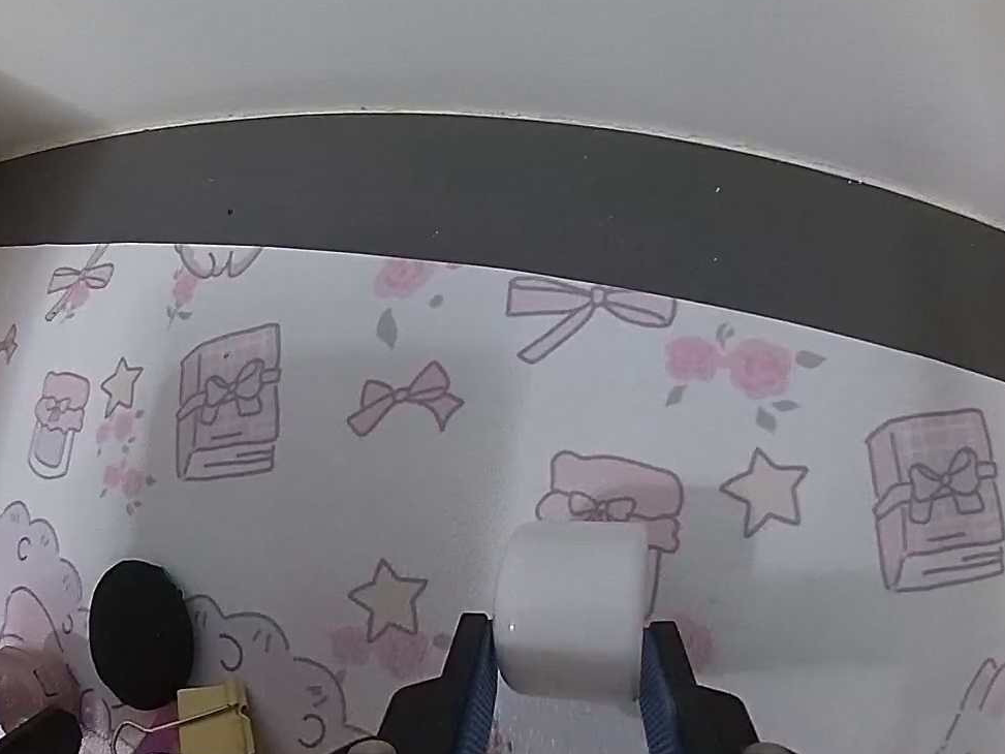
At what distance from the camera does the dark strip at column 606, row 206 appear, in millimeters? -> 151 mm
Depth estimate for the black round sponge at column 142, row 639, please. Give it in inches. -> 5.4 in
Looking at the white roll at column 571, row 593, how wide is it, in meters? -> 0.027 m
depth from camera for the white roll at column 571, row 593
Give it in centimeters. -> 11.1 cm
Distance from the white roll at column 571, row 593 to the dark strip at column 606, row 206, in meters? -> 0.098 m
